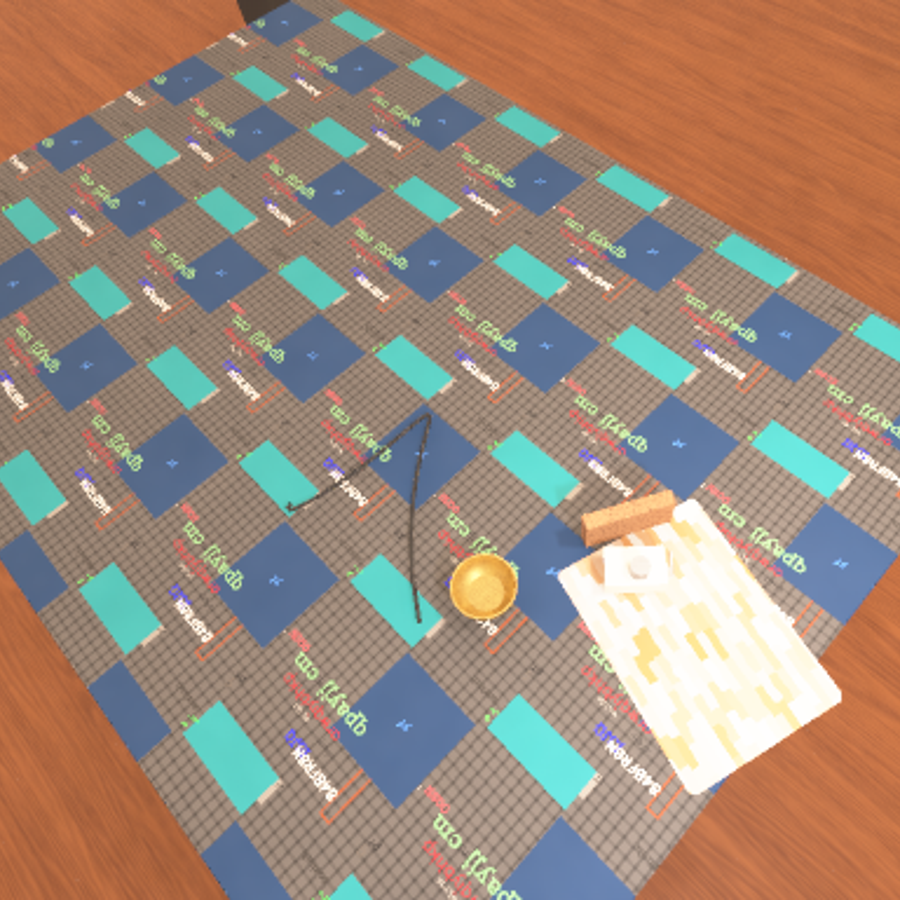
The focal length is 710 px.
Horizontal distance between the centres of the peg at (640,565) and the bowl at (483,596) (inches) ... 8
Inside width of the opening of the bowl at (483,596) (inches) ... 3
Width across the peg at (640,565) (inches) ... 1
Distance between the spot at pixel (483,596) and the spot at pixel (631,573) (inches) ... 7
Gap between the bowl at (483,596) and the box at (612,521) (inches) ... 4
